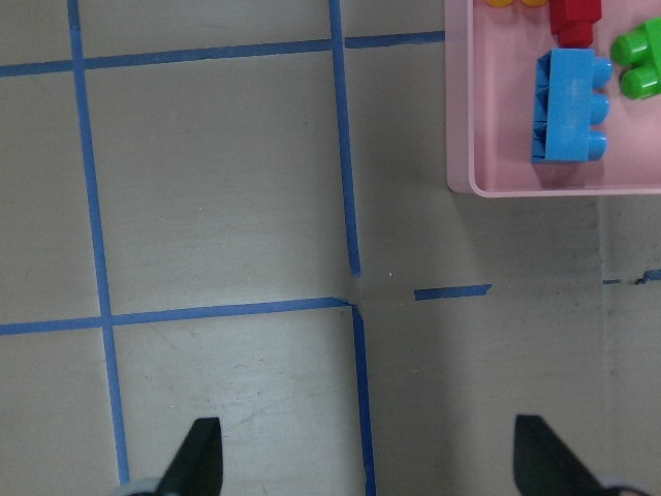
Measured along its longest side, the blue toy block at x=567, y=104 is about 10 centimeters.
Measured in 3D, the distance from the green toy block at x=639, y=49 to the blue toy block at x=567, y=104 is 8 centimeters.
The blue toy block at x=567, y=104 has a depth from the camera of 42 centimeters.
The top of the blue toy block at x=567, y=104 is 4 centimeters above the table.
